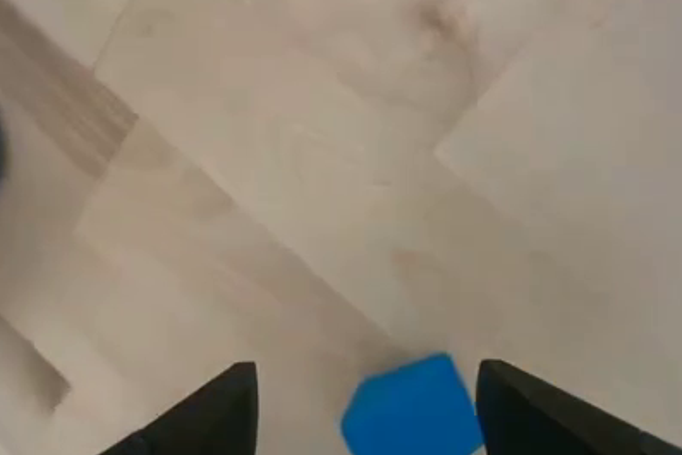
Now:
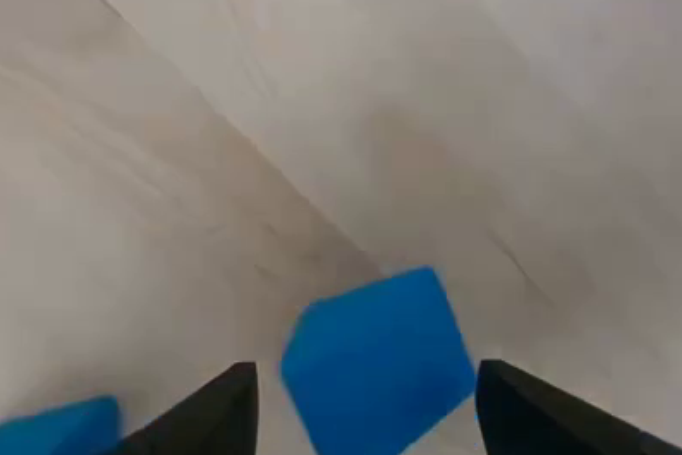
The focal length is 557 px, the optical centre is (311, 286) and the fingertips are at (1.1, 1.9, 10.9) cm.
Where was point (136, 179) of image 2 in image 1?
[237, 296]
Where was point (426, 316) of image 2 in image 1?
[444, 388]
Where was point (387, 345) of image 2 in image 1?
[414, 408]
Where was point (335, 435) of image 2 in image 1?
out of view
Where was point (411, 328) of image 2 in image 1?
[432, 396]
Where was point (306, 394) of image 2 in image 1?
[359, 442]
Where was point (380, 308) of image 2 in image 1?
[409, 382]
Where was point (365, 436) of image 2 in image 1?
out of view
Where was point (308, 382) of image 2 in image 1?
[361, 434]
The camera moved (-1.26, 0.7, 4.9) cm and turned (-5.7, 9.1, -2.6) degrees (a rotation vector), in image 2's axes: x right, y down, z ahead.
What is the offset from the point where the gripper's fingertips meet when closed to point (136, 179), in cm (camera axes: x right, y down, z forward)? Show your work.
In image 1: (237, 296)
Lens distortion: small
With the camera's turn undone = (237, 296) rotated by (5.7, -9.1, 2.6) degrees = (145, 234)
Parallax in y = 234 − 179 = 55 px
Pixels from centre = 234 − 286 = -52 px
Depth = (focal length × move down − pixels from centre × move ahead) ÷ parallax = (557 × 0.7 − (-52) × 4.9) ÷ 55 = (389.9 − (-254.8)) ÷ 55 = 644.7 ÷ 55 = 11.7 cm
Right of the camera = (x − centre x) × depth ÷ focal length = (136 − 311) × 11.7 ÷ 557 = -3.7 cm
Down from the camera = (y − centre y) × depth ÷ focal length = (179 − 286) × 11.7 ÷ 557 = -2.2 cm
From the fingertips = (right, down, depth) − fingertips = (-3.7, -2.2, 11.7) − (1.1, 1.9, 10.9) = (-4.8, -4.1, 0.8) cm
Between the fingers? no
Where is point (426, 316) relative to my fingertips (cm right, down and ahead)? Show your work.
In image 1: (444, 388)
Lens distortion: small
With the camera's turn undone = (444, 388) rotated by (5.7, -9.1, 2.6) degrees = (349, 333)
Parallax in x = 349 − 426 = -77 px
Pixels from centre = 349 − 311 = 38 px
Depth = (focal length × move right − pixels from centre × move ahead) ÷ parallax = (557 × (-1.26) − 38 × 4.9) ÷ (-77) = (-701.82 − 186.2) ÷ (-77) = -888.02 ÷ (-77) = 11.5 cm
Right of the camera = (x − centre x) × depth ÷ focal length = (426 − 311) × 11.5 ÷ 557 = 2.4 cm
Down from the camera = (y − centre y) × depth ÷ focal length = (316 − 286) × 11.5 ÷ 557 = 0.6 cm
From the fingertips = (right, down, depth) − fingertips = (2.4, 0.6, 11.5) − (1.1, 1.9, 10.9) = (1.3, -1.3, 0.6) cm
Between the fingers? maybe
